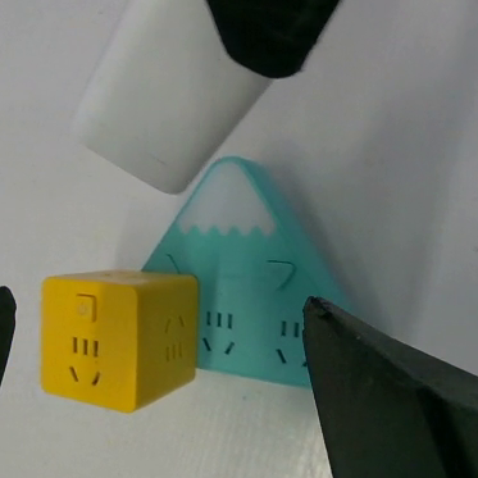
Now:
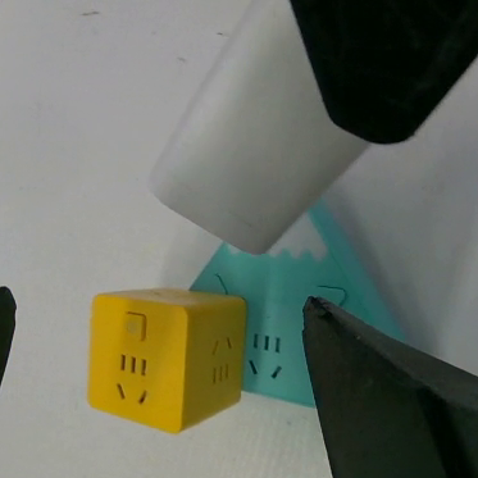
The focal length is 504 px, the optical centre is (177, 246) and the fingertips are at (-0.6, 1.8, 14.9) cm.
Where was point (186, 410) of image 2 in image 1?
[140, 390]
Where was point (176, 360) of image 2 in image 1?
[128, 340]
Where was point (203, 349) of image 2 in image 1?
[155, 328]
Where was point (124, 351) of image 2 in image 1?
[76, 334]
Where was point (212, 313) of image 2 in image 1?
[163, 292]
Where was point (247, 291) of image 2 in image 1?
[199, 269]
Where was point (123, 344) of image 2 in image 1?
[75, 326]
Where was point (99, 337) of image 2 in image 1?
[50, 321]
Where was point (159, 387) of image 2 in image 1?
[112, 368]
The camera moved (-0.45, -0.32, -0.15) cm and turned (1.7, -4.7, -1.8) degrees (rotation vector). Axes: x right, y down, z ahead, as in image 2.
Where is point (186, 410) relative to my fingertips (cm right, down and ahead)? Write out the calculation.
Same point in image 1: (140, 390)
Lens distortion: small
Without the rotation = (140, 390) rotated by (-1.7, 4.7, 1.8) degrees = (176, 405)
Disparity in x = 176 - 186 = -10 px
Pixels from centre = 176 - 177 = -1 px
Depth = (focal length × move right - pixels from centre × move ahead) / disparity = (504 × (-0.45) - (-1) × (-0.15)) / (-10) = (-226.8 - 0.15) / (-10) = -226.95 / (-10) = 22.7 cm
Right of the camera = (x - centre x) × depth / focal length = (186 - 177) × 22.7 / 504 = 0.4 cm
Down from the camera = (y - centre y) × depth / focal length = (410 - 246) × 22.7 / 504 = 7.4 cm
Offset = (right, down, depth) - fingertips = (0.4, 7.4, 22.7) - (-0.6, 1.8, 14.9) = (1.0, 5.6, 7.8) cm
Would the fingertips close on that exact spot? no
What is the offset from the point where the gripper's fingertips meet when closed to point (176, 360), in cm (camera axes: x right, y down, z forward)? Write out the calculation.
Same point in image 1: (128, 340)
Lens distortion: small
Without the rotation = (128, 340) rotated by (-1.7, 4.7, 1.8) degrees = (166, 354)
Disparity in x = 166 - 176 = -10 px
Pixels from centre = 166 - 177 = -11 px
Depth = (focal length × move right - pixels from centre × move ahead) / disparity = (504 × (-0.45) - (-11) × (-0.15)) / (-10) = (-226.8 - 1.65) / (-10) = -228.45 / (-10) = 22.8 cm
Right of the camera = (x - centre x) × depth / focal length = (176 - 177) × 22.8 / 504 = 0.0 cm
Down from the camera = (y - centre y) × depth / focal length = (360 - 246) × 22.8 / 504 = 5.2 cm
Offset = (right, down, depth) - fingertips = (0.0, 5.2, 22.8) - (-0.6, 1.8, 14.9) = (0.6, 3.4, 7.9) cm
Would the fingertips close on that exact spot? no
